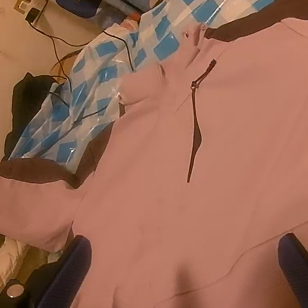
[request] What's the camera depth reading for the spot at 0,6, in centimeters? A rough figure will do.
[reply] The z-distance from the camera to the spot at 0,6 is 90 cm.
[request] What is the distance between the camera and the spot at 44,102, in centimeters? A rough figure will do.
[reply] The spot at 44,102 sits 66 cm from the camera.
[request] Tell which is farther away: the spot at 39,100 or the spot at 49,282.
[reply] Seen from the camera, of the spot at 39,100 and the spot at 49,282 the further one is the spot at 39,100.
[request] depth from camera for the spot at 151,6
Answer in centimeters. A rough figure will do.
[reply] From where the picture was taken, the spot at 151,6 is about 80 cm away.
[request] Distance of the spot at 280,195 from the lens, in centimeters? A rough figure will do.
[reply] The distance between the lens and the spot at 280,195 is 15 cm.
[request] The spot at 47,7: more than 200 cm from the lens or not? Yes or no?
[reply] No.
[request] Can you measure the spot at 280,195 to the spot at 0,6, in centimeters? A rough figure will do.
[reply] The actual distance between the spot at 280,195 and the spot at 0,6 is close to 136 cm.
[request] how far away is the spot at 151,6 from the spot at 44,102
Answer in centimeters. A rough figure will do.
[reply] The distance of the spot at 44,102 from the spot at 151,6 is about 50 cm.
